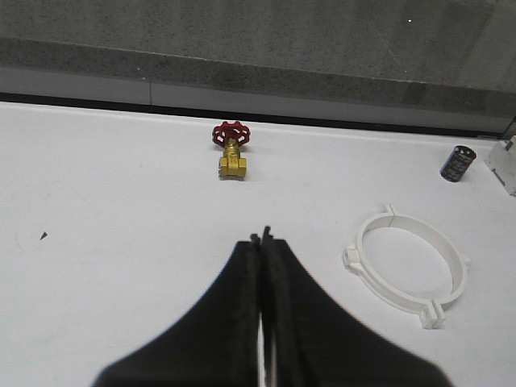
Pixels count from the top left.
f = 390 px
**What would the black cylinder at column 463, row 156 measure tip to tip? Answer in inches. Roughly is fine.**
Approximately 2 inches.

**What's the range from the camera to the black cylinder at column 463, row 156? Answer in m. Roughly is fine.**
Approximately 0.55 meters.

